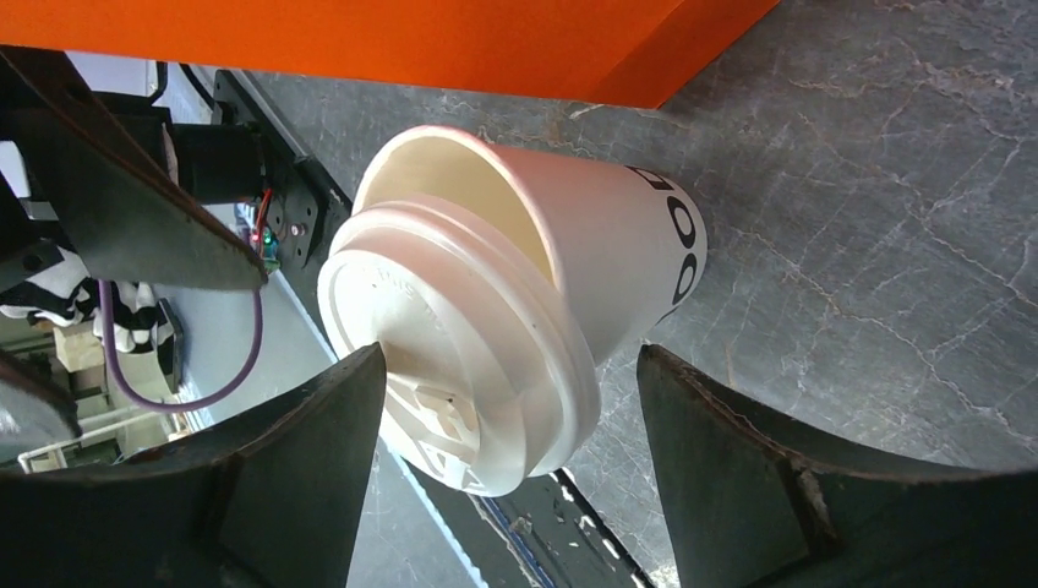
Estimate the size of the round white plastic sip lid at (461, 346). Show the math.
Real size ≈ 7.3 cm
Edges: (384, 204), (530, 474)
Apparent size = √((530 − 384)² + (474 − 204)²) = 307 px
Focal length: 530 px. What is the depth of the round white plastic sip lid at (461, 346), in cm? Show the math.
Depth = focal length × real size / apparent size = 530 × 7.3 / 307 = 12.6 cm
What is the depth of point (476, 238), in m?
0.12
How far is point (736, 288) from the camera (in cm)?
20.1
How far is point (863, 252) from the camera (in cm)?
17.0
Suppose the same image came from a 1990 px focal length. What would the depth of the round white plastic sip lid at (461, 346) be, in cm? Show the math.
Depth = focal length × real size / apparent size = 1990 × 7.3 / 307 = 47.3 cm
